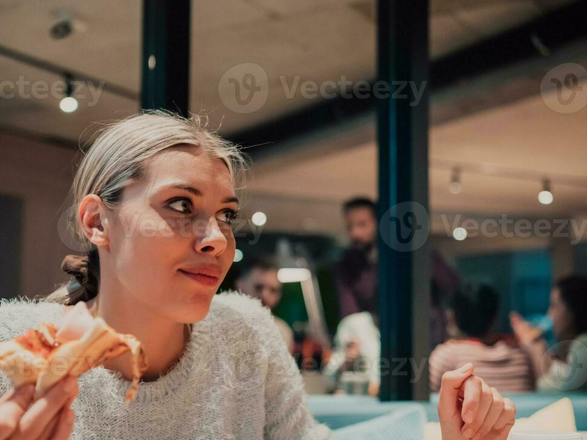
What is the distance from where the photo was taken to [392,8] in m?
2.86

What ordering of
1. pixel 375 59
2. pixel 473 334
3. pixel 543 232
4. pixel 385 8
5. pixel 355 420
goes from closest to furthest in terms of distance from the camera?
pixel 355 420
pixel 385 8
pixel 473 334
pixel 375 59
pixel 543 232

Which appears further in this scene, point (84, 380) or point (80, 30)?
point (80, 30)

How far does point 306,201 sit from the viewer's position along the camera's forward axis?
10292mm

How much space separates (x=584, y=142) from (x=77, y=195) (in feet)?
21.8

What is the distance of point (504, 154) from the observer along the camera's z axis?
772 centimetres

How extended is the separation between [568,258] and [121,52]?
9.50 metres

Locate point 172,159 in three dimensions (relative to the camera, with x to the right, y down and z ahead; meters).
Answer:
(-0.23, -0.11, 1.35)

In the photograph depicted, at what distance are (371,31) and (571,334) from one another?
8.11ft

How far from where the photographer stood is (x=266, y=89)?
6100mm

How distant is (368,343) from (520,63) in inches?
89.1

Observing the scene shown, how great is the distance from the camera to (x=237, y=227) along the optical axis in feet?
5.41

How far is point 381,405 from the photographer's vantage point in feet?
8.05

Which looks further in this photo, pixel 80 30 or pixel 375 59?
pixel 375 59

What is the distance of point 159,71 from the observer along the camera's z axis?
2535 mm

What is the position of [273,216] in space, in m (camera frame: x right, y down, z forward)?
(-0.31, -0.05, 11.09)

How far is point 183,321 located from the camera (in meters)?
1.29

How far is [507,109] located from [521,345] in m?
2.85

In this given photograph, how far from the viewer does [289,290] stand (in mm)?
12004

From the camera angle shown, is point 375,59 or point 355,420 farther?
point 375,59

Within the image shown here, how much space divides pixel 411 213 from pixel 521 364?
3.28ft

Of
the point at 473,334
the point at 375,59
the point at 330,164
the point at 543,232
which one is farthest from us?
the point at 543,232

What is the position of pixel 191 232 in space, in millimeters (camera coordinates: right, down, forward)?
(-183, 22, 1273)
